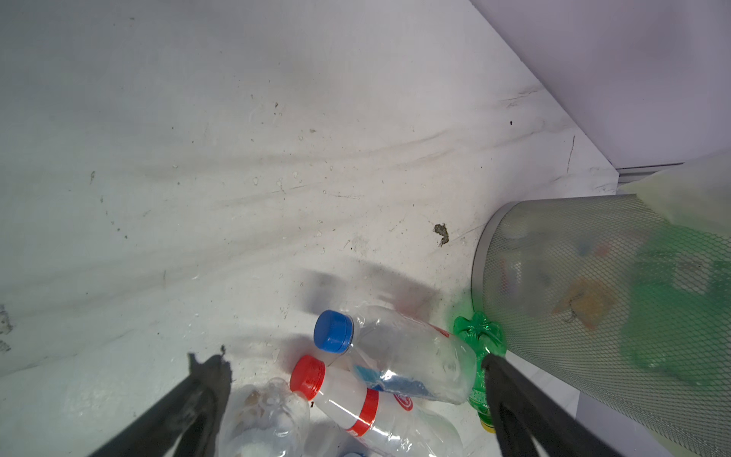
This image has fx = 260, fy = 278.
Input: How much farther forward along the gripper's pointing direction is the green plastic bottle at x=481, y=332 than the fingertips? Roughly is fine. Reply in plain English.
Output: The green plastic bottle at x=481, y=332 lies ahead of the gripper tips, along the gripper axis, by 0.16 meters.
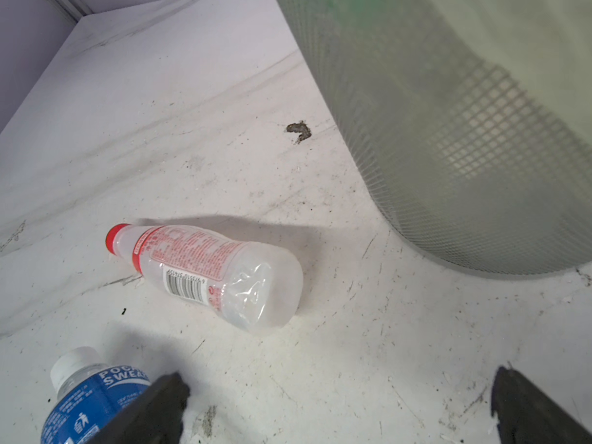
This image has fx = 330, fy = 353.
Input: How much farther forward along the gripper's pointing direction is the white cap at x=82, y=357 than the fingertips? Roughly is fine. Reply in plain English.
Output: The white cap at x=82, y=357 lies ahead of the gripper tips, along the gripper axis, by 0.10 meters.
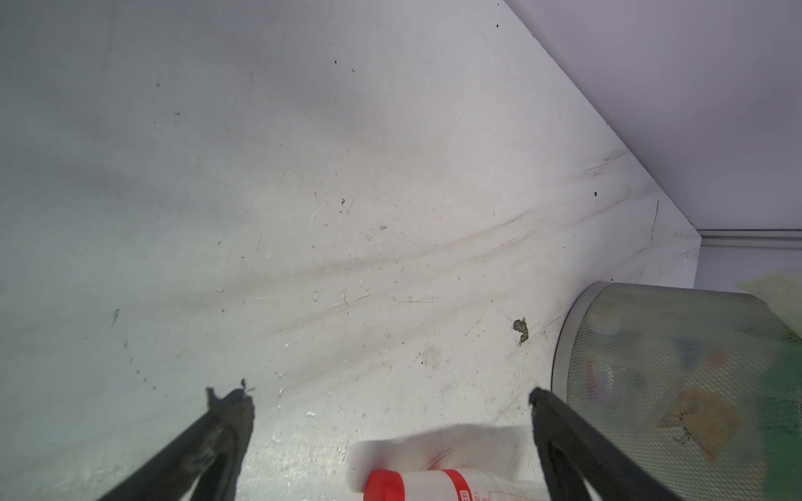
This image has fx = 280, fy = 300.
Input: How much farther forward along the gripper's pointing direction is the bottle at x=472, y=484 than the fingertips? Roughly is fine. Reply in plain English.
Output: The bottle at x=472, y=484 lies ahead of the gripper tips, along the gripper axis, by 0.06 meters.
